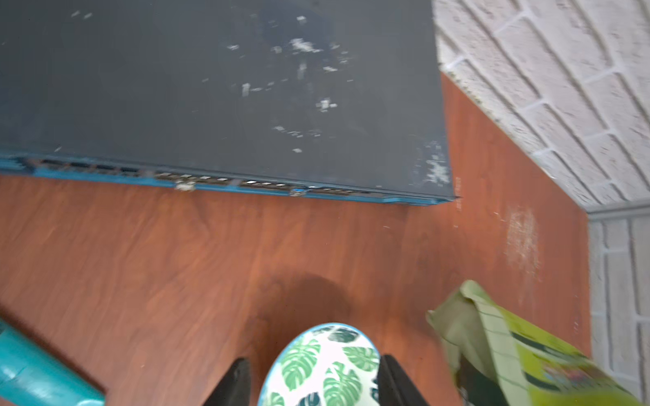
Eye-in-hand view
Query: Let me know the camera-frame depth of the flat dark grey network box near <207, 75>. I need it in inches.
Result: 9.0
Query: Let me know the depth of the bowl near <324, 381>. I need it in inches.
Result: 10.6
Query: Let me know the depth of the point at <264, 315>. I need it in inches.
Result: 10.3
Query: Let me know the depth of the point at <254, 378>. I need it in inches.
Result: 9.7
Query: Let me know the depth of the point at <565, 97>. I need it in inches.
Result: 20.1
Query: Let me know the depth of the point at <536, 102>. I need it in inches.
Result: 20.9
